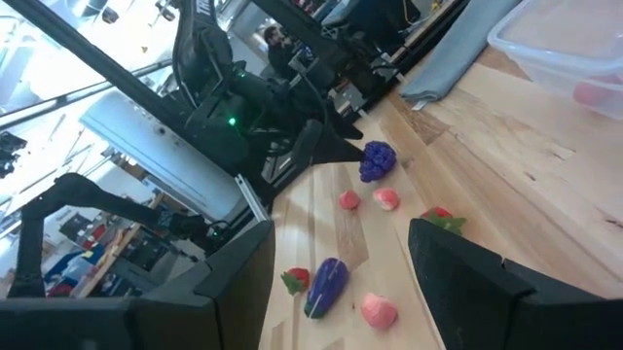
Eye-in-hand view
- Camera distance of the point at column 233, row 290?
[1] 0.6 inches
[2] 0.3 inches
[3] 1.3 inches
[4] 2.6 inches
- [4] 2.6 inches
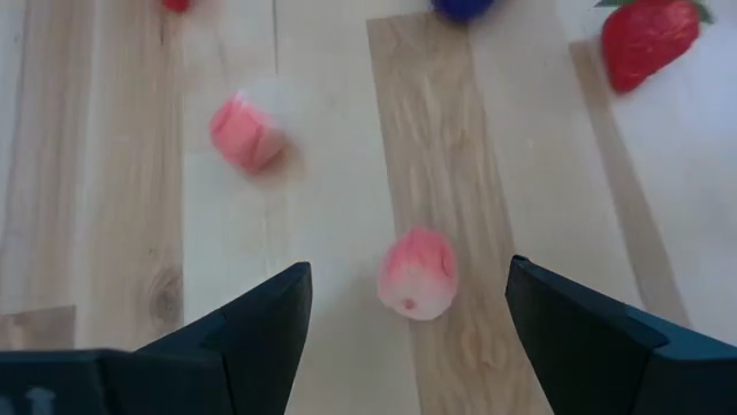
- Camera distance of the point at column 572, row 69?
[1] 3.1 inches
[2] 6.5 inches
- [2] 6.5 inches
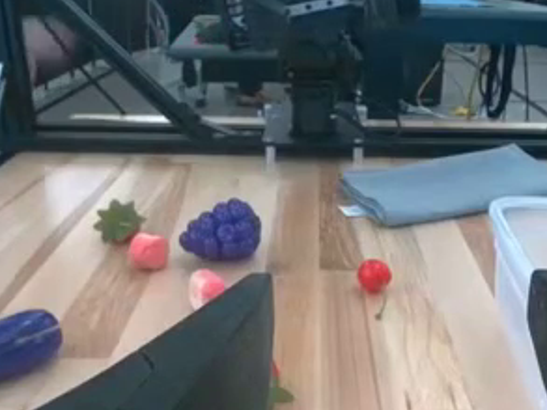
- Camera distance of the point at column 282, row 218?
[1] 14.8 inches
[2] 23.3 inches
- [2] 23.3 inches
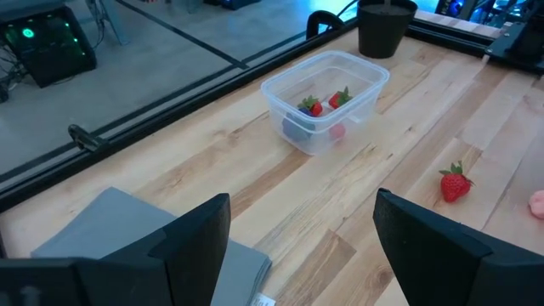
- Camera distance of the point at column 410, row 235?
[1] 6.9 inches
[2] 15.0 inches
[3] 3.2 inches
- [3] 3.2 inches
